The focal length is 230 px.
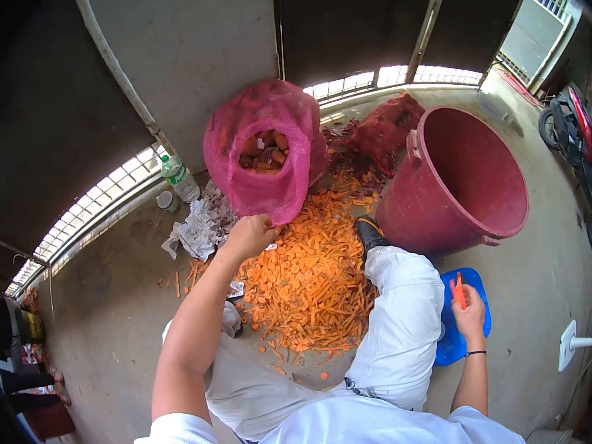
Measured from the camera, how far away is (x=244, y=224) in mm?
444

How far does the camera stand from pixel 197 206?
2.850ft

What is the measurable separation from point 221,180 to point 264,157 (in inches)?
6.58

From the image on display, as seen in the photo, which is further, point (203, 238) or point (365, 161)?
point (365, 161)

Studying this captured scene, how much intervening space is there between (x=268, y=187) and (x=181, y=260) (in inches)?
21.59

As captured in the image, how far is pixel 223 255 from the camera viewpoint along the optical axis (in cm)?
40.2

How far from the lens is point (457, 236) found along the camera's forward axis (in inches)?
19.65

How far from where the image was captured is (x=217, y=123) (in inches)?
26.87

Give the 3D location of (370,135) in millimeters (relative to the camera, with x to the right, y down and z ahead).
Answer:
(348, -413, 985)

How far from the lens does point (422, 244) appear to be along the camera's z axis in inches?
25.14

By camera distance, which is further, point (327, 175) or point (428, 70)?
point (428, 70)

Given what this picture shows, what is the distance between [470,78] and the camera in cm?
136.9

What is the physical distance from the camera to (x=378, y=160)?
3.256ft

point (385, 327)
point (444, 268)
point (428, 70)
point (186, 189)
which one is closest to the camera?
point (385, 327)

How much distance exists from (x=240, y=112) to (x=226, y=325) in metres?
0.67

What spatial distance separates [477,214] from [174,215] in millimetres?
1335

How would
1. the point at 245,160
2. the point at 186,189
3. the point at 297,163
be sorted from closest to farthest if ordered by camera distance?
1. the point at 297,163
2. the point at 245,160
3. the point at 186,189

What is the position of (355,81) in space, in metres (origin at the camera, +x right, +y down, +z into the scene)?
(0.332, -0.823, 1.111)

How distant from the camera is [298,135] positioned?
2.029ft

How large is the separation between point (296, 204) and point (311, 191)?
11.65 inches

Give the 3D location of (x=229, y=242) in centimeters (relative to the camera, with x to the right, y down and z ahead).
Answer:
(-12.7, 3.8, 42.4)

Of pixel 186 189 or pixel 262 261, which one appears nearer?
pixel 262 261

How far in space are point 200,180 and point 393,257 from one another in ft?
3.19
